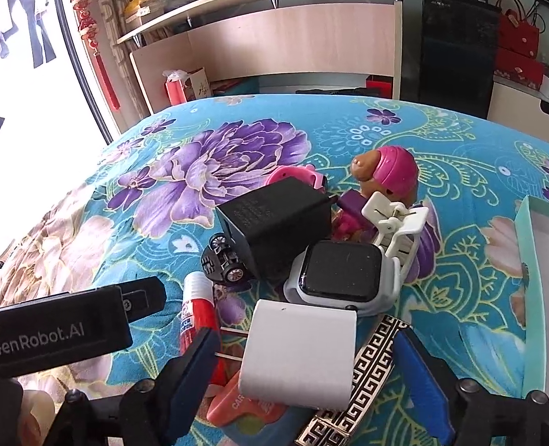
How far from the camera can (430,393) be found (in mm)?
62

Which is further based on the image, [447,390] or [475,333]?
[475,333]

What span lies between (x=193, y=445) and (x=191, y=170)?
257mm

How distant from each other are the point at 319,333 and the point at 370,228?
3.02 inches

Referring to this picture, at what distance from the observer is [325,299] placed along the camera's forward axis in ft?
0.367

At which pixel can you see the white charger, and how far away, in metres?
[299,356], 0.090 metres

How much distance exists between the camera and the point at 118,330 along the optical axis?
0.226 feet

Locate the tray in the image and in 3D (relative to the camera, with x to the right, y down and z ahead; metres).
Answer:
(529,264), at (0.161, 0.020, 0.113)

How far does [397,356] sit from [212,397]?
0.096 metres

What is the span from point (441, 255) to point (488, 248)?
42 mm

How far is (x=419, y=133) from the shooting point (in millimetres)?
261

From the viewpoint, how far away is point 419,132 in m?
0.264

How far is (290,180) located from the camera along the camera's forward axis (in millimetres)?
157

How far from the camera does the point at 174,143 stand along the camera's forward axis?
1.164 ft

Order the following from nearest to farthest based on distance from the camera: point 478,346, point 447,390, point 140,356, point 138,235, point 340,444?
point 447,390 → point 340,444 → point 478,346 → point 140,356 → point 138,235

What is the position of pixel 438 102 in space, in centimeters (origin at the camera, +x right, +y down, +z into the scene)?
(69.2, -56.5, 95.2)

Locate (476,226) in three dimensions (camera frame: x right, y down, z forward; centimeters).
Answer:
(15.4, -0.2, 16.7)

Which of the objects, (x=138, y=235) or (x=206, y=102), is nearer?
(x=138, y=235)

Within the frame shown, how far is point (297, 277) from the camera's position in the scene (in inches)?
5.10
